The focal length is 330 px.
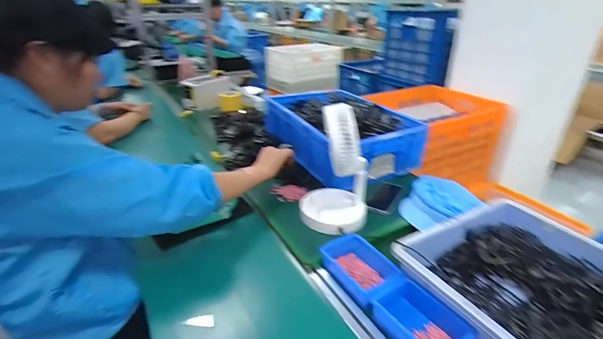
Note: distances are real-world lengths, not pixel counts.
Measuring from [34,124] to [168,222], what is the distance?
28.7cm

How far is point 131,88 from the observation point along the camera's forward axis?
2042 mm

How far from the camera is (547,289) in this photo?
0.594 m

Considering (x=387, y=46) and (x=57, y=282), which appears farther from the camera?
(x=387, y=46)

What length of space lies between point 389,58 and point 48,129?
6.244ft

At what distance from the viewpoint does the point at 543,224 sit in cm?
72.4

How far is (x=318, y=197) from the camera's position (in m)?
0.895

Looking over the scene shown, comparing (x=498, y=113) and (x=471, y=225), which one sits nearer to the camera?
(x=471, y=225)

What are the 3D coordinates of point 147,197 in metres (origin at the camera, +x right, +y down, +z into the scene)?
(-0.298, 0.054, 0.639)

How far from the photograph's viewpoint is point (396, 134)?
0.917 meters

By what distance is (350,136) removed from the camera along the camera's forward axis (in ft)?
2.277

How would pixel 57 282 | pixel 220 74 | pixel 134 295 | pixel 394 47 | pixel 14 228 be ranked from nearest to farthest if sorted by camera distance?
1. pixel 14 228
2. pixel 57 282
3. pixel 134 295
4. pixel 220 74
5. pixel 394 47

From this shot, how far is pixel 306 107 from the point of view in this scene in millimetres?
1276

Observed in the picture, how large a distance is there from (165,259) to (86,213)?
0.206 metres

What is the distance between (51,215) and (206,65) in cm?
206.5

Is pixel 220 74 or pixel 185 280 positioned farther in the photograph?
pixel 220 74

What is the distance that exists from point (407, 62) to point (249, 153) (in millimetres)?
1299

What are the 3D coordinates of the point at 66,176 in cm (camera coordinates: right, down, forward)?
(-41.3, 1.3, 58.2)

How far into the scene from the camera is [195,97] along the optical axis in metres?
1.650

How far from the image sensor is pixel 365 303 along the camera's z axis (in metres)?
0.617

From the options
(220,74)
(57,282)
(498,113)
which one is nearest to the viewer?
(57,282)

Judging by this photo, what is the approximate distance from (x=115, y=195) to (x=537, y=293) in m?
0.793

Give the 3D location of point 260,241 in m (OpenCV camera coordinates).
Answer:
(-0.100, 0.177, 0.810)
